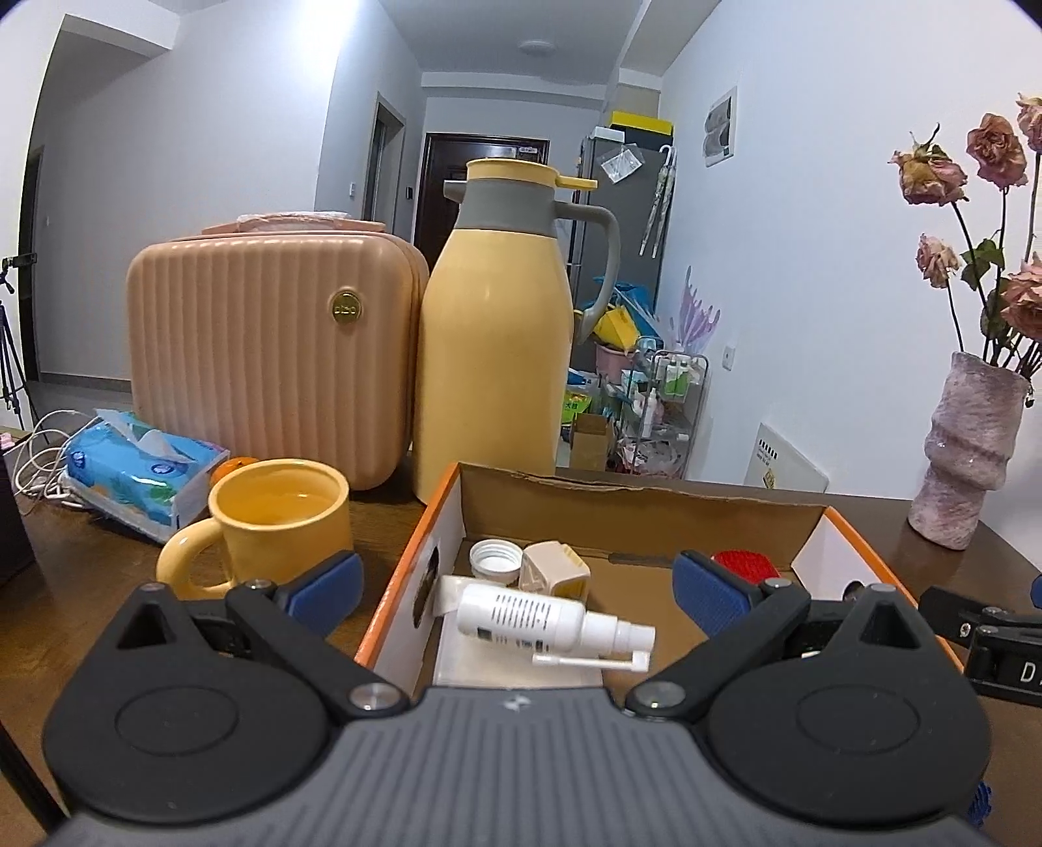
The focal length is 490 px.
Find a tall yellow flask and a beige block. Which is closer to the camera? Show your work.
Tall yellow flask: at (494, 339), depth ≈ 38.0 cm
Beige block: at (558, 570), depth ≈ 30.3 cm
Compare the depths: 30.3 < 38.0
Closer to the camera: beige block
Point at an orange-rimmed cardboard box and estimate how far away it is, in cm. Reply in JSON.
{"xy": [415, 540], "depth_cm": 26.1}
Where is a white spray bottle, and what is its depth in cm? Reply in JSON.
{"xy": [540, 618], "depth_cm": 21.6}
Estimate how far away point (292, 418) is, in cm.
39.4
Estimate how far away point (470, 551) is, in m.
0.37
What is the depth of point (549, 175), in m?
0.36
